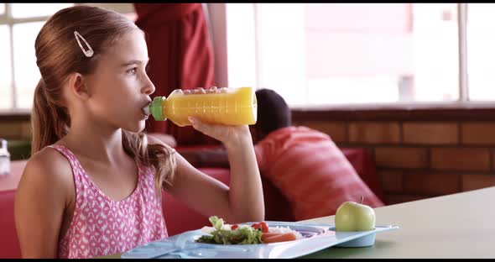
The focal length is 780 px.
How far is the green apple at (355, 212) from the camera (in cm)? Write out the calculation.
Opposite edges: (334, 215), (375, 215)
Physical size: about 6.0 cm
Apparent size = 375 - 334 = 41 px
Distance = focal length * physical size / apparent size = 780 * 6.0 / 41 = 114.1 cm
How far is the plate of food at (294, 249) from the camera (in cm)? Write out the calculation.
Opposite edges: (121, 256), (397, 226)
Physical size: about 37.4 cm
Apparent size = sqrt((397 - 121)^2 + (256 - 226)^2) = 278 px
Distance = focal length * physical size / apparent size = 780 * 37.4 / 278 = 104.9 cm
